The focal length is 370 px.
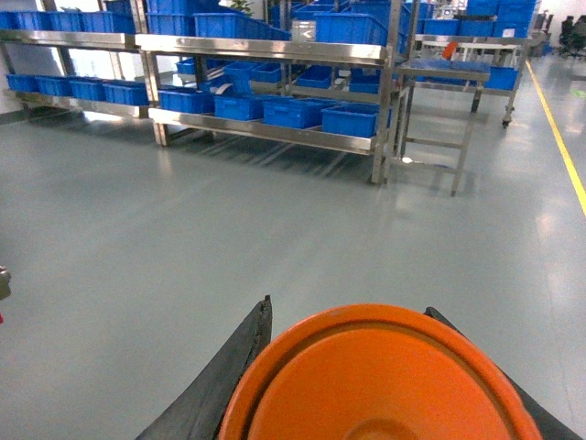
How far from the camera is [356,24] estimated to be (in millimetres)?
2078

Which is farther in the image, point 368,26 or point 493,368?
point 368,26

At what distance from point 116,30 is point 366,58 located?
6.472 feet

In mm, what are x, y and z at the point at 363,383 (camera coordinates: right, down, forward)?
(11, 28, 66)

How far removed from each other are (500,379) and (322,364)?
32 millimetres

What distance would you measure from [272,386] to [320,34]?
2429mm

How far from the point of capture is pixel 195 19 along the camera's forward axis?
249.5 centimetres

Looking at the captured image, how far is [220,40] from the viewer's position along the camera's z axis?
2.466 m

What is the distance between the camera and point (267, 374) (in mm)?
70

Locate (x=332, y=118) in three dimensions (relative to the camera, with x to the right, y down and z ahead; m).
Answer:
(0.215, -0.723, 2.427)

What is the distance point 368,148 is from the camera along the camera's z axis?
7.844 ft

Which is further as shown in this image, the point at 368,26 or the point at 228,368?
the point at 368,26

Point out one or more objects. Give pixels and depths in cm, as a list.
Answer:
- round orange cap (380, 385): 6.6 cm

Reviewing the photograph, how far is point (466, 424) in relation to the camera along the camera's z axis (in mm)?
67

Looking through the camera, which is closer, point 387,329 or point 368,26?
point 387,329

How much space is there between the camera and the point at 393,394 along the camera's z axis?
6.6 cm

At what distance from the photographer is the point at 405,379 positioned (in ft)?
0.219
